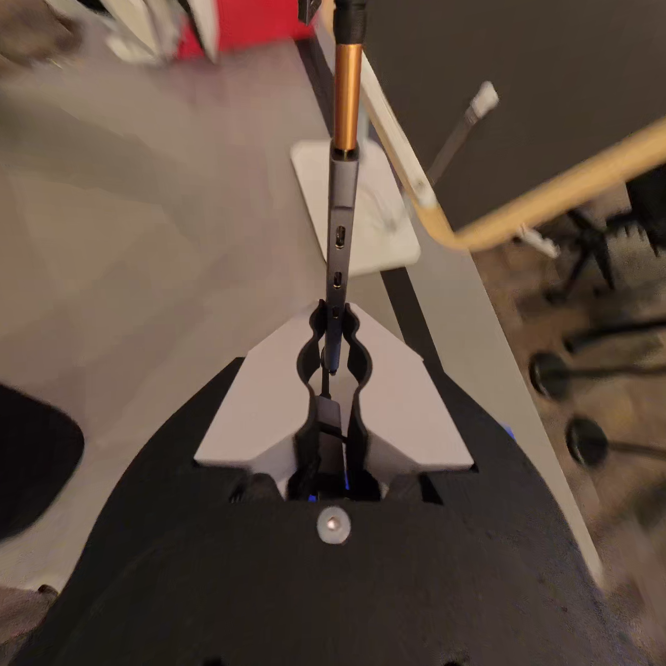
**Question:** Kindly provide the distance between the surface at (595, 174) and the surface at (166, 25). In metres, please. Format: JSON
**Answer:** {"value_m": 0.381}

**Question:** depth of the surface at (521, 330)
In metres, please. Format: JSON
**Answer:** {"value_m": 1.452}

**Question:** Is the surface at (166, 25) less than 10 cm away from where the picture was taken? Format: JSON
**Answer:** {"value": false}

